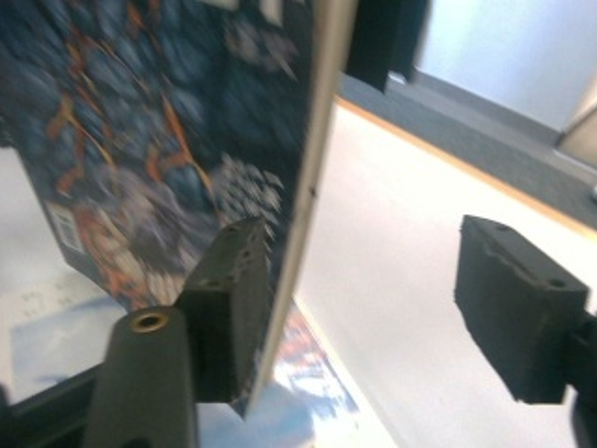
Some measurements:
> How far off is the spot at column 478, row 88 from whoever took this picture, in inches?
68.0 inches.
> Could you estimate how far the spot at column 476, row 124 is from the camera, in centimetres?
172.4 centimetres.
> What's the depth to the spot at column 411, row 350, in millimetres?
281 millimetres.
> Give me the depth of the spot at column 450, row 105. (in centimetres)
180.4 centimetres.
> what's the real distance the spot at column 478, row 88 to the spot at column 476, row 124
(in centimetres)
15.8 centimetres.
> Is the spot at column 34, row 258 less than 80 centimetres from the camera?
Yep.
